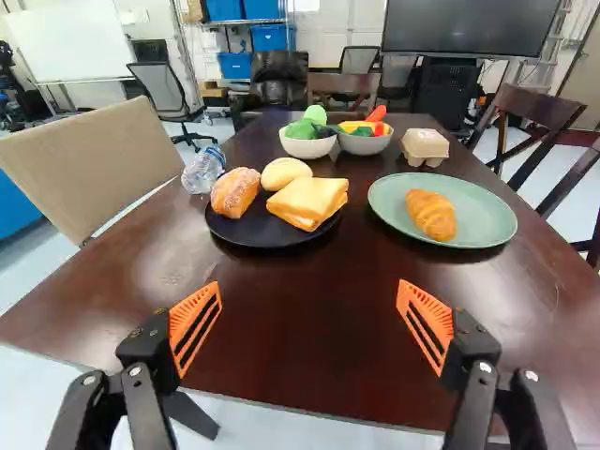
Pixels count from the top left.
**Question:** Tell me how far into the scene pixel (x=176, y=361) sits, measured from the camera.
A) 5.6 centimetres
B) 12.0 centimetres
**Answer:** B

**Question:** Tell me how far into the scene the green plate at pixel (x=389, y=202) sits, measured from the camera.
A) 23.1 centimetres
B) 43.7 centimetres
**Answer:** B

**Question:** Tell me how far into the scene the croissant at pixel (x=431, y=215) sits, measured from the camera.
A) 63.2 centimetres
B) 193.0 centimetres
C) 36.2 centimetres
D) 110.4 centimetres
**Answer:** C

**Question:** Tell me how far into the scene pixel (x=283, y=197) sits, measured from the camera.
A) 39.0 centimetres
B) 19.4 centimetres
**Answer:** A

